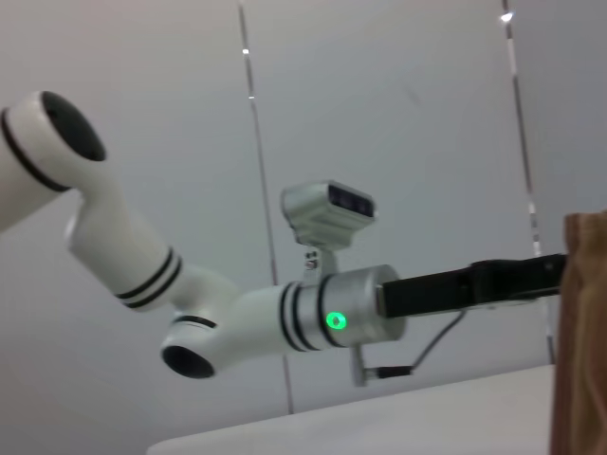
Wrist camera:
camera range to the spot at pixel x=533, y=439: 584 mm
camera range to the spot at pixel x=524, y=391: 747 mm
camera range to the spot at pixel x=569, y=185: 811 mm
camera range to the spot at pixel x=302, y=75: 822 mm
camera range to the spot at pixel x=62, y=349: 736 mm
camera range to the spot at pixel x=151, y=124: 777 mm
